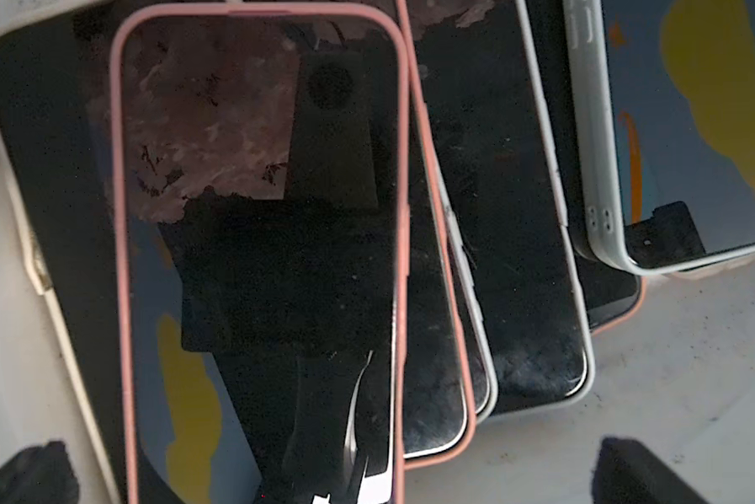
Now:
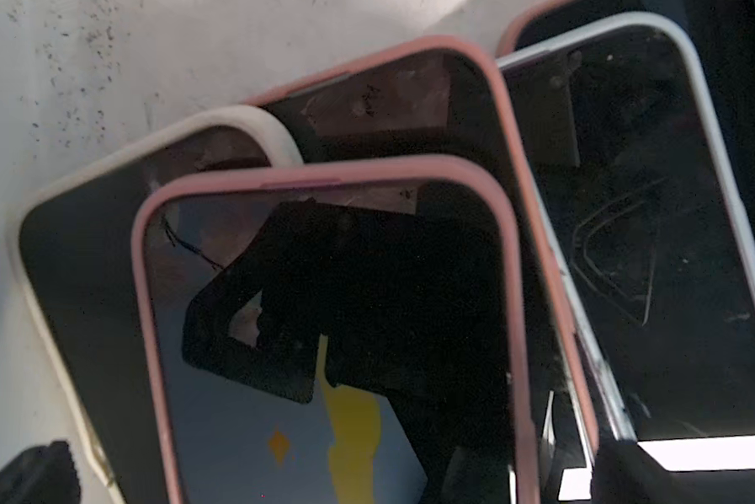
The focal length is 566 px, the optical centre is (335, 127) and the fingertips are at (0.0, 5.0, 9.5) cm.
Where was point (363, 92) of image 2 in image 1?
out of view
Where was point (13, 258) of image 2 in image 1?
out of view
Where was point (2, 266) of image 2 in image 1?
out of view
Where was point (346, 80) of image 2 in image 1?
out of view
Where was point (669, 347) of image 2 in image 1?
[493, 201]
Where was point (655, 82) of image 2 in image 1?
[495, 8]
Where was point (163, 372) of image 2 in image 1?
[124, 150]
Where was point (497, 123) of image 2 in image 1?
[395, 3]
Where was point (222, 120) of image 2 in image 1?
out of view
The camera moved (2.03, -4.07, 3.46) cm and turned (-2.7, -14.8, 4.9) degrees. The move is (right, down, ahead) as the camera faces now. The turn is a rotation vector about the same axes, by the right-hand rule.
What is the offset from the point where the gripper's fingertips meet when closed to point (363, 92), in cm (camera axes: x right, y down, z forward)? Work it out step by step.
Match in image 1: out of view, so can't triangulate
Depth ≈ 12.3 cm
Right of the camera = (x - centre x) * depth / focal length = (363 - 335) * 12.3 / 566 = 0.6 cm
Down from the camera = (y - centre y) * depth / focal length = (92 - 127) * 12.3 / 566 = -0.8 cm
Offset = (right, down, depth) - fingertips = (0.6, -0.8, 12.3) - (0.0, 5.0, 9.5) = (0.6, -5.8, 2.8) cm
Between the fingers? no
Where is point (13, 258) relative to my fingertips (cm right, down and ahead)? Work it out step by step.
Match in image 1: out of view, so can't triangulate
Depth ≈ 13.6 cm
Right of the camera ≈ -7.7 cm
Down from the camera ≈ 2.9 cm
Offset = (right, down, depth) - fingertips = (-7.7, 2.9, 13.6) - (0.0, 5.0, 9.5) = (-7.7, -2.1, 4.1) cm
Between the fingers? no
